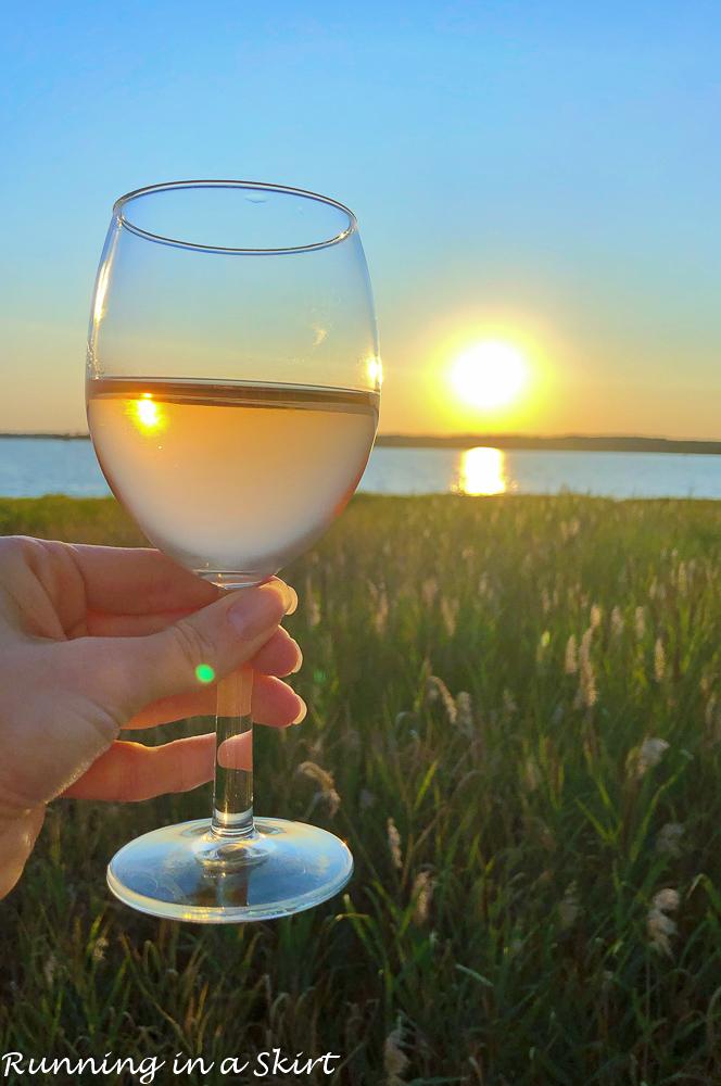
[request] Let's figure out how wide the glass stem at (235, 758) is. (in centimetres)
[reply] About 1.0 centimetres across.
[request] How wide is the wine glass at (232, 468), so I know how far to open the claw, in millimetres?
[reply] Roughly 65 millimetres.
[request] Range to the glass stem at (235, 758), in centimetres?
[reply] Looks like 32.6 centimetres.
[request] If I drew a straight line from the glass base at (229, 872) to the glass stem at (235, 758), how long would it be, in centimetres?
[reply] That's roughly 3.1 centimetres.
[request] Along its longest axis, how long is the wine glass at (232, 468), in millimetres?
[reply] It measures roughly 184 millimetres.
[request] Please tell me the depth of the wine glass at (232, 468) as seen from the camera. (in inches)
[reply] It's about 11.5 inches away.
